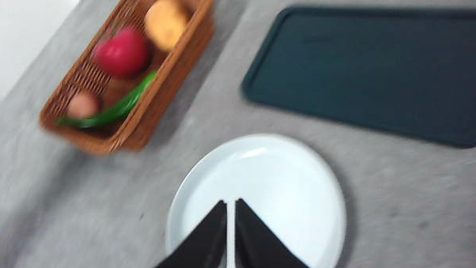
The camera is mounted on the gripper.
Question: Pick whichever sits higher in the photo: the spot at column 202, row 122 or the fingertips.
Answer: the spot at column 202, row 122

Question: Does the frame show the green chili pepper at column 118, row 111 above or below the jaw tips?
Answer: above

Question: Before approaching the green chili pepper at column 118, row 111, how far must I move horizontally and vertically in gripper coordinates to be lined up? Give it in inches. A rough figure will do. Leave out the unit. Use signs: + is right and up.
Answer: (-6, -4)

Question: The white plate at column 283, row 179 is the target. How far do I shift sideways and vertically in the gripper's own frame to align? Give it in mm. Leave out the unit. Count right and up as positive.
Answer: (56, -115)

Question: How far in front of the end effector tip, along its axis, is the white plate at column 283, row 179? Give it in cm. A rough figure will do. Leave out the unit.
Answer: 22

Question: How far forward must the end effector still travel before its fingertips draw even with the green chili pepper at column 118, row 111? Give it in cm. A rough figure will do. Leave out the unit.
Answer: 37

